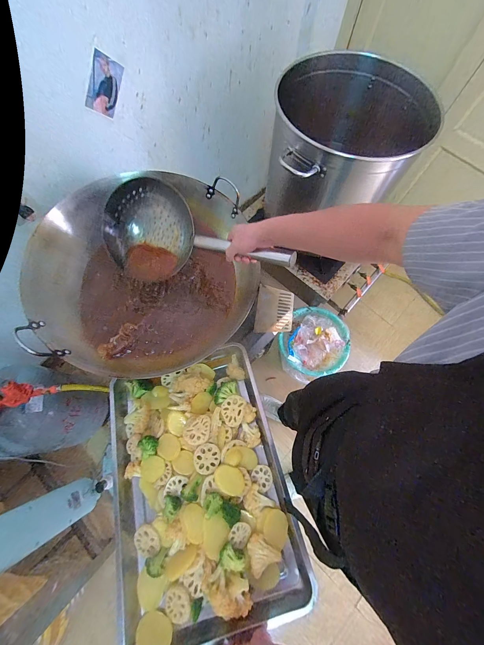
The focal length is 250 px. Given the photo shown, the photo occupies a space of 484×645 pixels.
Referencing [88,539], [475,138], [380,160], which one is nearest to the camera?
[380,160]

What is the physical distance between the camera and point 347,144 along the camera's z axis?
107.4 centimetres

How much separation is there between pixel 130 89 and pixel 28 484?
4.151 feet

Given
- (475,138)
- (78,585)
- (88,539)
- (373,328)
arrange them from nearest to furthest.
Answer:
1. (78,585)
2. (88,539)
3. (475,138)
4. (373,328)

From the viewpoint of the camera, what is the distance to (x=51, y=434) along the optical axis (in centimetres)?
78.6

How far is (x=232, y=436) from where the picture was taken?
0.629 metres

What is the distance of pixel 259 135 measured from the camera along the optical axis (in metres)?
1.208

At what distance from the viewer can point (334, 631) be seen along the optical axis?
0.433 meters

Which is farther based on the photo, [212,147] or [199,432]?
[212,147]

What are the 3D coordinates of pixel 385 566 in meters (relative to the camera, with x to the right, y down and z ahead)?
(0.133, 0.226, 0.236)

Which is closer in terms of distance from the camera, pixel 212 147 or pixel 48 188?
pixel 48 188

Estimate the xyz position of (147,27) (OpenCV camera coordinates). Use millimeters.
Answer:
(-233, -730, 630)

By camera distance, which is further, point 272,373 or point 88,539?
point 272,373

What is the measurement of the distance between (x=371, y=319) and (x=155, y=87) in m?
1.371

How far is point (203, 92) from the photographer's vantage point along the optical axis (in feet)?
2.866

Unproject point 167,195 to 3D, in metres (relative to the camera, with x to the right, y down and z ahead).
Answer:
(-0.186, -0.318, 0.634)

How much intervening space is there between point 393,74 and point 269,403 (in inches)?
50.78

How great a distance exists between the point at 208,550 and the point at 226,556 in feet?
0.121

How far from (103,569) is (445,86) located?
6.426 ft

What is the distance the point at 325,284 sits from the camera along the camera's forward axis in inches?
42.76

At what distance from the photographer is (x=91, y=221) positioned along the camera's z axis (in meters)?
0.578

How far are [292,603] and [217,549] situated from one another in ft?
0.549

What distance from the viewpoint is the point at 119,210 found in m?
0.641
